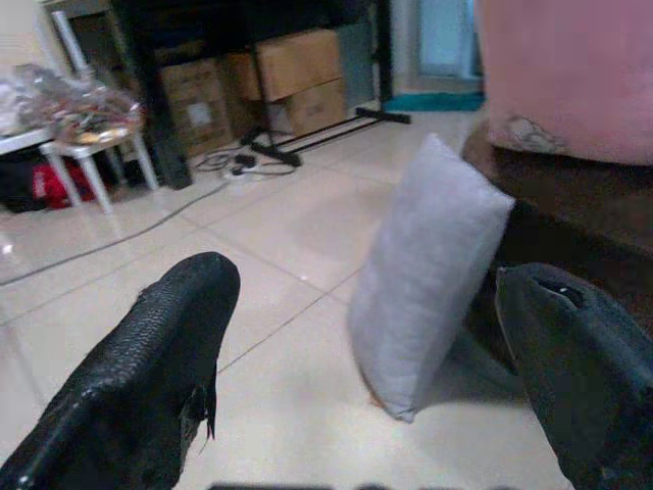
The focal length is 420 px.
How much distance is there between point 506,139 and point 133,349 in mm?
598

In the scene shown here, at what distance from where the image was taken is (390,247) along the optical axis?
648 millimetres

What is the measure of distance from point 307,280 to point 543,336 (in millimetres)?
960

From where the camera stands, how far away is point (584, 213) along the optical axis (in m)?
0.48

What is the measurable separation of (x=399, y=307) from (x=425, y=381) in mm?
131

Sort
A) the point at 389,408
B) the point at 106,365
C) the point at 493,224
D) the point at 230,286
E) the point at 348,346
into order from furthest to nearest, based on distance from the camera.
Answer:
the point at 348,346 > the point at 389,408 > the point at 493,224 > the point at 230,286 > the point at 106,365

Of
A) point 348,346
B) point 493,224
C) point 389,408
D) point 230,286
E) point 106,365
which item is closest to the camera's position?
point 106,365

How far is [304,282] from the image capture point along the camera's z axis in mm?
1026

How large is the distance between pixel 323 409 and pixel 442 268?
33.9cm

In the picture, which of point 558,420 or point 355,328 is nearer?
point 558,420

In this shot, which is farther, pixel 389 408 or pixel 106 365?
pixel 389 408

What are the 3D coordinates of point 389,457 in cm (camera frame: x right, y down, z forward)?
(8.6, 32.8, 63.6)

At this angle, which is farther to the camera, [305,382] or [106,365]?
[305,382]

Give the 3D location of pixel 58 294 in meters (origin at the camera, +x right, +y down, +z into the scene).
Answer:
(-0.727, 0.135, 1.095)

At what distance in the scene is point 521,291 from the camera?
0.287 feet

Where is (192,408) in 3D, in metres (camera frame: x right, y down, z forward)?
(-0.025, 0.029, 0.074)

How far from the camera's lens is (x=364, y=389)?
2.447ft

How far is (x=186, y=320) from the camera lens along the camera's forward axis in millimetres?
72

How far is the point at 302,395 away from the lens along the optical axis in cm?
74.9

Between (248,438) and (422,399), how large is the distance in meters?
0.30

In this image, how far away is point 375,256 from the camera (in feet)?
2.26

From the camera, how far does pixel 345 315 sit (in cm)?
91.1
